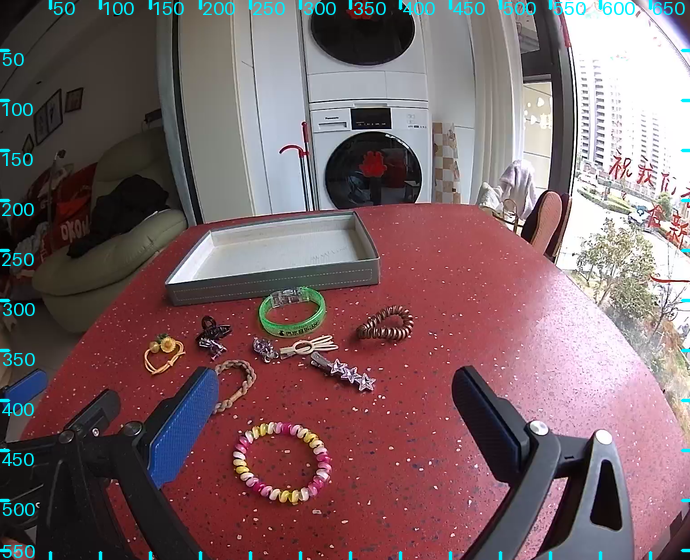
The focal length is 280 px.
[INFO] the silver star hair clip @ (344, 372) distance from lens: 225 millimeters
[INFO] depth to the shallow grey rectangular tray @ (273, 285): 338 millimeters
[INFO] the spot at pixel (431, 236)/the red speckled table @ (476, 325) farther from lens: the spot at pixel (431, 236)
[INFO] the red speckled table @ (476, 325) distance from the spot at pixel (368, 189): 1214 millimeters
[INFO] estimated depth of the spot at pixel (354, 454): 168 millimeters
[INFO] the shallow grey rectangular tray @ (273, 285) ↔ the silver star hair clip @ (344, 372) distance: 160 millimeters
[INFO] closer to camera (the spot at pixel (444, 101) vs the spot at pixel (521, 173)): the spot at pixel (521, 173)
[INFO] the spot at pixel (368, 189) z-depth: 1376 millimeters
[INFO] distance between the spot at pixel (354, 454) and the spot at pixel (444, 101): 1663 millimeters
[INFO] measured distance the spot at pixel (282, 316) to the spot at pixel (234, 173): 974 millimeters
